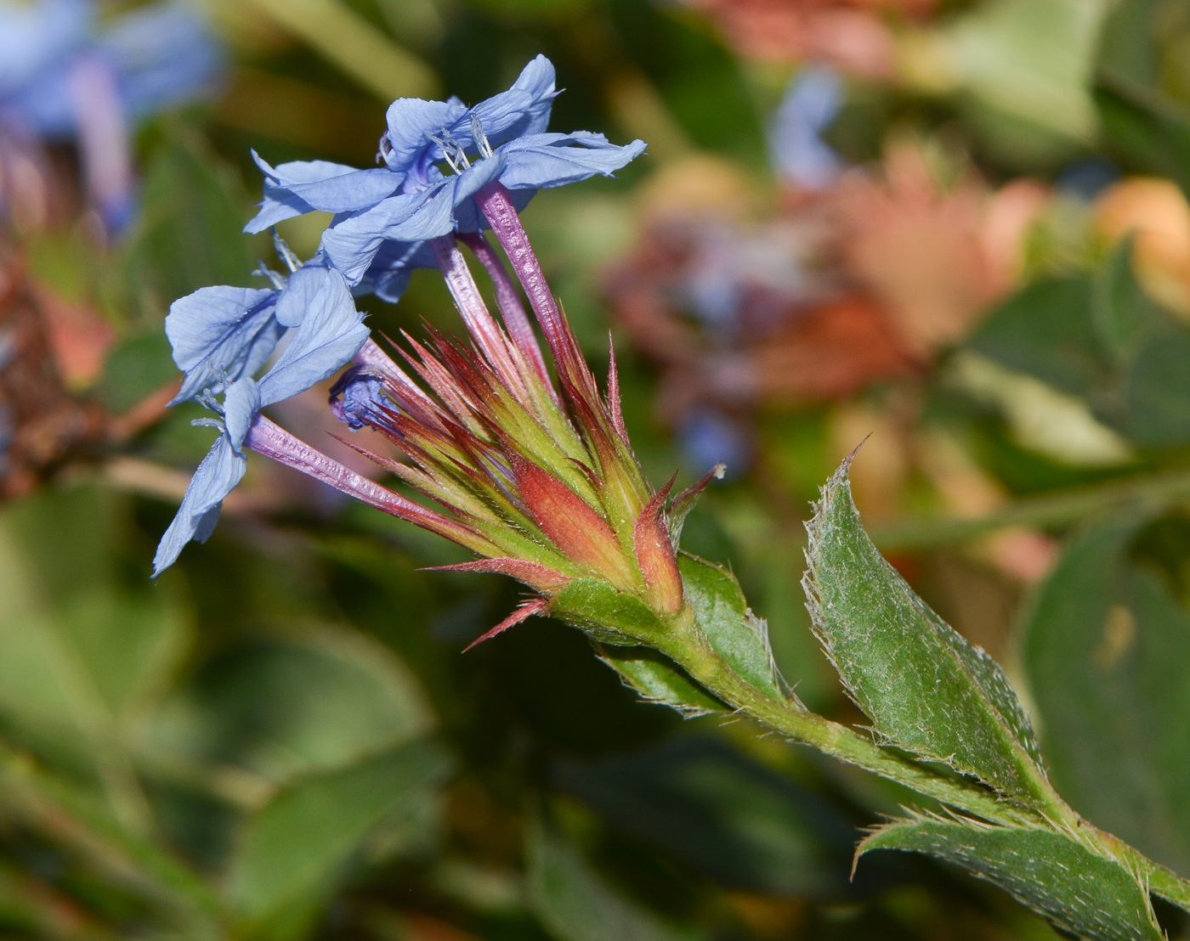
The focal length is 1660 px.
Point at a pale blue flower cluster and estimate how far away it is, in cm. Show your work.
Location: (357, 262)
Edge pixels: (157, 552), (552, 71)
Size in pixels = sqrt((552 - 157)**2 + (552 - 71)**2) = 622 px
Physical size ~ 3.1 cm
Depth = focal length * physical size / size in pixels = 1660 * 3.1 / 622 = 8.3 cm
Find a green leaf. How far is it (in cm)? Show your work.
Location: (910, 658)
Edge pixels: (808, 525), (1022, 798)
Size in pixels = sqrt((1022 - 808)**2 + (798 - 525)**2) = 347 px
Physical size ~ 1.7 cm
Depth = focal length * physical size / size in pixels = 1660 * 1.7 / 347 = 8.1 cm
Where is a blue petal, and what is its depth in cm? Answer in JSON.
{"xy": [318, 189], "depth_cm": 8.2}
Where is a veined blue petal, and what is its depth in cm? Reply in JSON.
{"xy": [562, 160], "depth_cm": 8.4}
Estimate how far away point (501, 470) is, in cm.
8.5
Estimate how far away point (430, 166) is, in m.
0.087
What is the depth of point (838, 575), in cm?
8.1
